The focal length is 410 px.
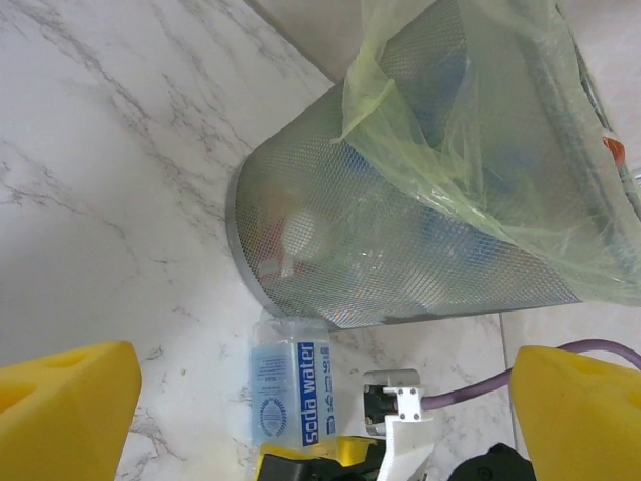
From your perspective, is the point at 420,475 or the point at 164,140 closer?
the point at 420,475

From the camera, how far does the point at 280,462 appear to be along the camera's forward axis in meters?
0.268

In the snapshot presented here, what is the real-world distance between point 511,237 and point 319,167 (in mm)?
139

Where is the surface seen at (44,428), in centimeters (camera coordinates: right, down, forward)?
(-4.4, 3.0, 6.6)

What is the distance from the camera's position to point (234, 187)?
1.294ft

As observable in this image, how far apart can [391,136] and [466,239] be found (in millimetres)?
74

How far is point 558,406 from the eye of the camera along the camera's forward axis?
77 mm

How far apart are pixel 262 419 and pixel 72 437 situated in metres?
0.265

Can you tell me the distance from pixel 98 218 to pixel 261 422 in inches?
7.73

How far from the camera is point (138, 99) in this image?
353 millimetres

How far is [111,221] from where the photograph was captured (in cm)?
30.7

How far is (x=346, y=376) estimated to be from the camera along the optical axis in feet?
1.451

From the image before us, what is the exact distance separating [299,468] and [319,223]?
6.37 inches

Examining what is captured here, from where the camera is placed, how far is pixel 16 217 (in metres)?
0.262

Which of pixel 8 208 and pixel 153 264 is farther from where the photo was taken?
pixel 153 264

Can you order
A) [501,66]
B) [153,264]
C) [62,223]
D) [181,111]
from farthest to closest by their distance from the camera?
1. [181,111]
2. [153,264]
3. [62,223]
4. [501,66]

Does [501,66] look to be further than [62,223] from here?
No

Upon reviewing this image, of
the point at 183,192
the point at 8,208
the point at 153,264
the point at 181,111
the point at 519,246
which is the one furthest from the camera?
the point at 181,111

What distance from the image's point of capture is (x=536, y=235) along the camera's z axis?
0.203 m

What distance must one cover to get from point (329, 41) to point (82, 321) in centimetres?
48.5

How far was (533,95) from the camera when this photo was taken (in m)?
0.183

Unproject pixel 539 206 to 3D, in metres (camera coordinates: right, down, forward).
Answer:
(0.104, -0.016, 0.194)

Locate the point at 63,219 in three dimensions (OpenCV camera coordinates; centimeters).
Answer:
(-17.8, -1.5, 28.3)
